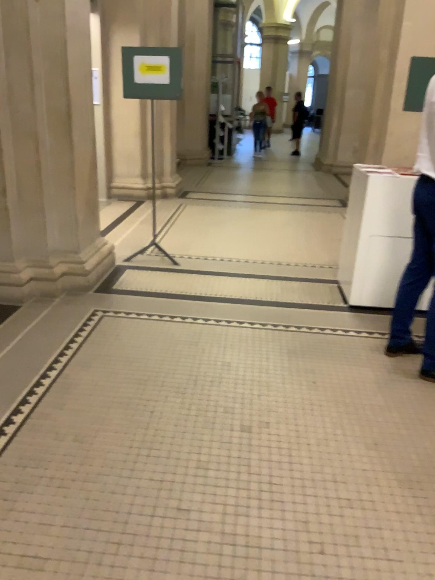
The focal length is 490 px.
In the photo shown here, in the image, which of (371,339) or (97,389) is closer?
(97,389)

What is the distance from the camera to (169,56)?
4109mm

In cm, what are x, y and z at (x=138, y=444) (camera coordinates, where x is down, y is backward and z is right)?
(70, -214, -34)

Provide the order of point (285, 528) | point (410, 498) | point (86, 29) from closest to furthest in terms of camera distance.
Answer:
point (285, 528) → point (410, 498) → point (86, 29)

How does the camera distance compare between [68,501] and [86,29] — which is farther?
[86,29]

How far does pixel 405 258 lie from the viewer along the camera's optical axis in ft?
11.6

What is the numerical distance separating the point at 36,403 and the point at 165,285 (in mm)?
1719

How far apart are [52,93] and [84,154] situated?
0.47 m

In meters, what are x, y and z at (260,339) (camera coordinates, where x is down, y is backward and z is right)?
(0.36, -3.13, 0.28)

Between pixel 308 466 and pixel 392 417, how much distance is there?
606 millimetres

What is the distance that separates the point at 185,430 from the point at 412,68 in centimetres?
350

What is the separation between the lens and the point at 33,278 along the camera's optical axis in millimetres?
3535

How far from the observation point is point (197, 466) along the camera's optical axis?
202 centimetres

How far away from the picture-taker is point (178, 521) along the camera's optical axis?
175 centimetres

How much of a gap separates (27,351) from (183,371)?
0.94 meters

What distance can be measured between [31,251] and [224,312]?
1.49 m

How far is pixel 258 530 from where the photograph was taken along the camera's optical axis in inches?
68.3

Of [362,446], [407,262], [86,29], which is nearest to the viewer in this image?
[362,446]

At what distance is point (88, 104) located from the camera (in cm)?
361

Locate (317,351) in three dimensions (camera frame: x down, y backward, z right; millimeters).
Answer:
(417, -3014, 622)

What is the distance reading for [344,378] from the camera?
8.93ft

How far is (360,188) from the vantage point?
3.50 m

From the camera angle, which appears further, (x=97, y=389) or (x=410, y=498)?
(x=97, y=389)
